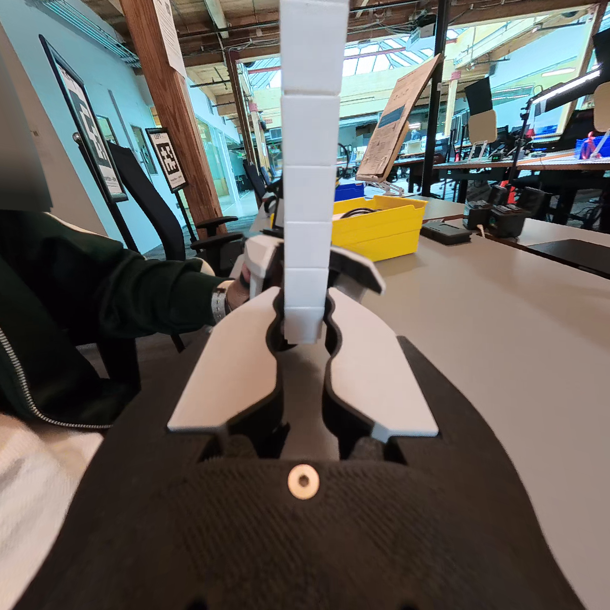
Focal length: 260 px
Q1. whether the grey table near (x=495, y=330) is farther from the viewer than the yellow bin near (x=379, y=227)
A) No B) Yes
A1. A)

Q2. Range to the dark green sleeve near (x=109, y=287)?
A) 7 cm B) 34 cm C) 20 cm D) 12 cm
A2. B)

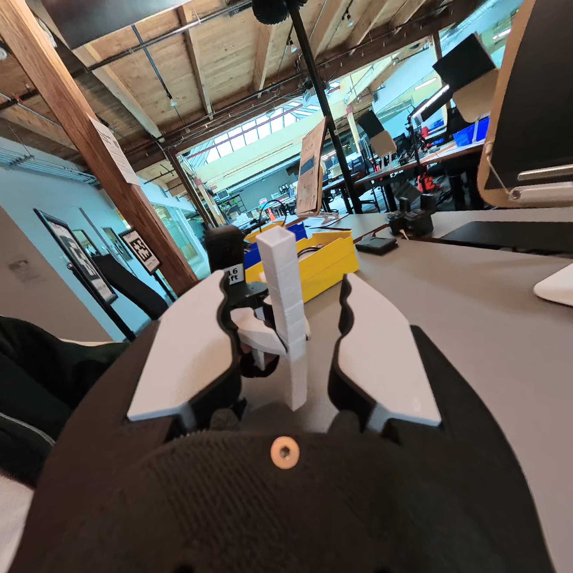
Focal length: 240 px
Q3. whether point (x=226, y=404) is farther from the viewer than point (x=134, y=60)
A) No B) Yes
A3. A)

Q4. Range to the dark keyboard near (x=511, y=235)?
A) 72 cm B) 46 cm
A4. B)

